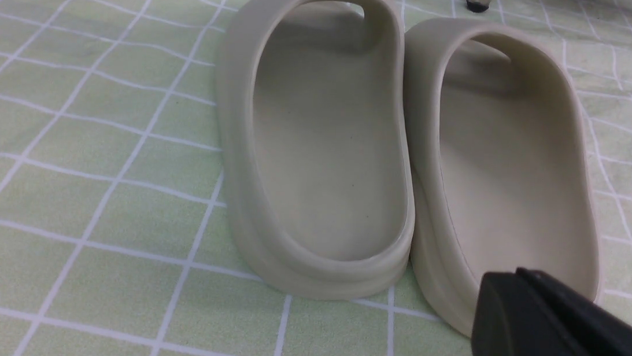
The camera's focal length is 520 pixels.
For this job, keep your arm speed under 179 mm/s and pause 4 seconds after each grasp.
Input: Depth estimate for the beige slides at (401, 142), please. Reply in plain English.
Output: Close to 26.7 cm.
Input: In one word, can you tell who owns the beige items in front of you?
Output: Unknown
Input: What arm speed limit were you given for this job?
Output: Under 179 mm/s
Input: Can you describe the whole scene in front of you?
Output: Two matching beige items that look like slide sandals sit side by side on a pale green surface with a grid of white lines. A dark gripper part shows at the lower right, and a small black object is partly visible at the top edge.
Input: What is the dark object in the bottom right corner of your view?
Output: It looks like part of my own gripper.
